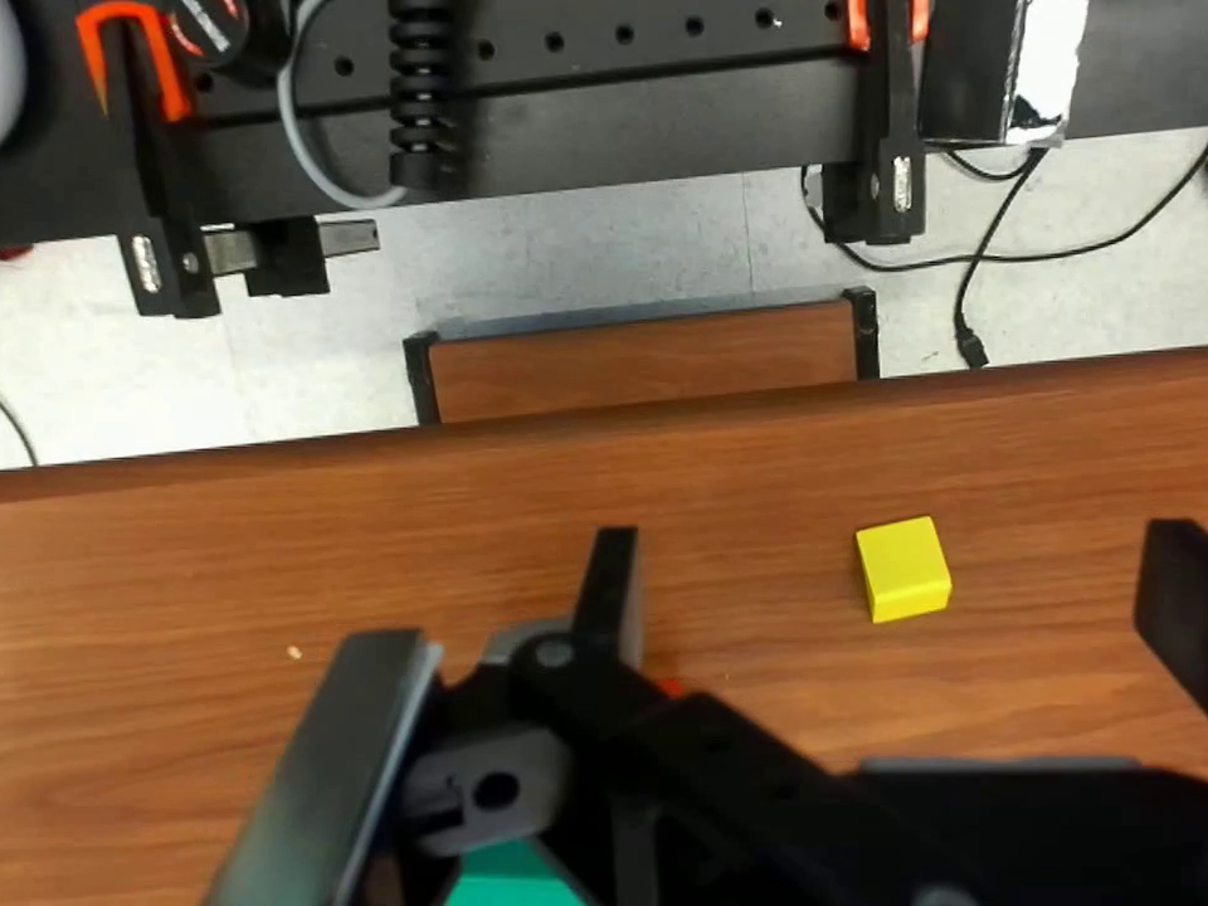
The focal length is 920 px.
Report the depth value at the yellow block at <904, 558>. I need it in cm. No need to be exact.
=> 35
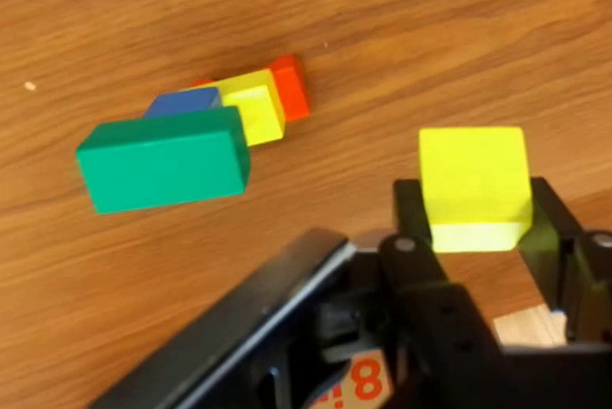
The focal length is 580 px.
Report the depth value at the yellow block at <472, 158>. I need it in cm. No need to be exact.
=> 16
